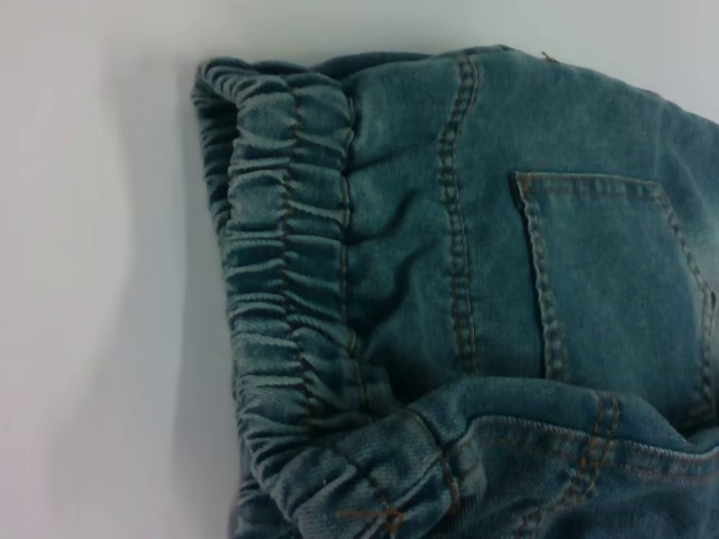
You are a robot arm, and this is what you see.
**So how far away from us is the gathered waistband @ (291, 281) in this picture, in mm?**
The gathered waistband @ (291, 281) has a depth from the camera of 200 mm.

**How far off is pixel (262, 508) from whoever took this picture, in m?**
Seen from the camera, pixel (262, 508) lies at a depth of 0.191 m.

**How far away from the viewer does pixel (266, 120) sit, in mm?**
The z-distance from the camera to pixel (266, 120) is 200 mm.

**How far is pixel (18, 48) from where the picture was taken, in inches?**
Pixel (18, 48) is at a depth of 7.4 in.

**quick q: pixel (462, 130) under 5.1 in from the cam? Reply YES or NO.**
NO

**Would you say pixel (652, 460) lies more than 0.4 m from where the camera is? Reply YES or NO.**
NO

